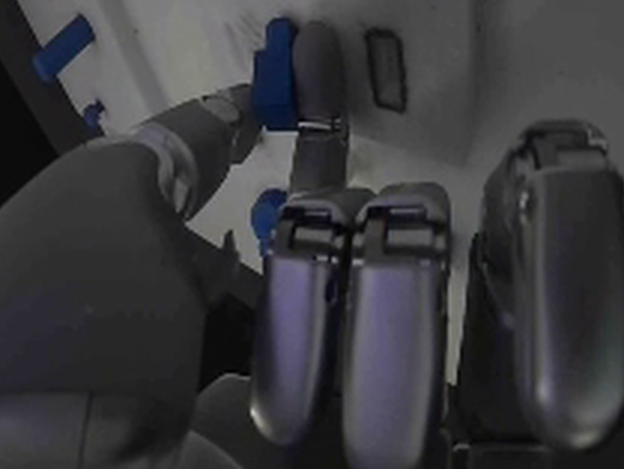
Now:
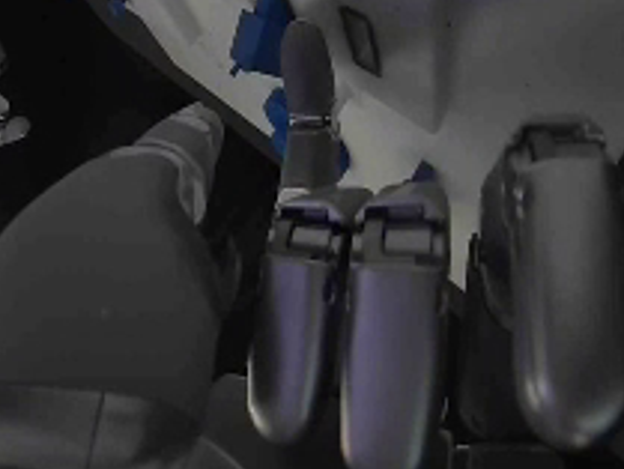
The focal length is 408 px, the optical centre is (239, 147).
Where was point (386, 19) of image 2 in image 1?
[416, 27]
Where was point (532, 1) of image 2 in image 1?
out of view
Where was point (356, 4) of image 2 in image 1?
[383, 20]
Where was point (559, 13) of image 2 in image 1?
out of view
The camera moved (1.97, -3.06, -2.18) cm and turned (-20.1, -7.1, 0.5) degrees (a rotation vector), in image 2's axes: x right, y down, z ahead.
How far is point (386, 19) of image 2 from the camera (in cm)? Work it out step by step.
Match in image 1: (416, 27)
Lens distortion: too large to triangulate
Estimated depth ≈ 10.2 cm
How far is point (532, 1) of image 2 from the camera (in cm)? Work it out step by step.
Match in image 1: out of view, so can't triangulate
Estimated depth ≈ 6.9 cm
